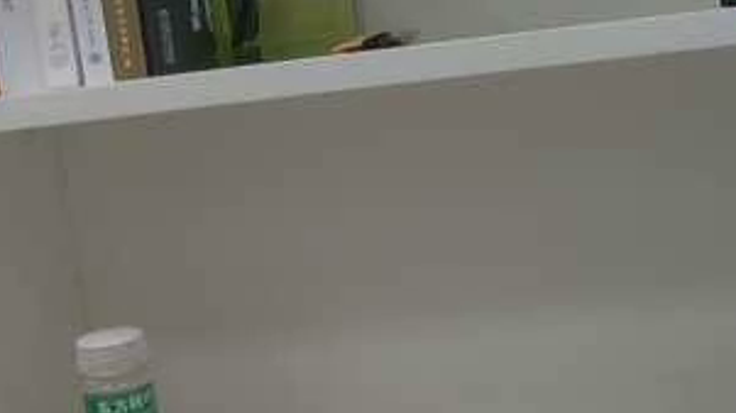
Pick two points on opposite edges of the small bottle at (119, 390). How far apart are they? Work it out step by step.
Physical size ≈ 4.0 cm
Edge pixels: (82, 395), (153, 387)
Size in the image = √((153 − 82)² + (395 − 387)²) = 71 px
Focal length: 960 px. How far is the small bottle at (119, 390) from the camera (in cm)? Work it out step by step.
Distance from the camera = focal length × physical size / size in the image = 960 × 4.0 / 71 = 54.1 cm
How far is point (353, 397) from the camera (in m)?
0.77
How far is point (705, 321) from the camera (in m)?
0.73
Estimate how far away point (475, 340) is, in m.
0.75
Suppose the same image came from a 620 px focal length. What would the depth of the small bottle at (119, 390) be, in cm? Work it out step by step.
Distance from the camera = focal length × physical size / size in the image = 620 × 4.0 / 71 = 34.9 cm
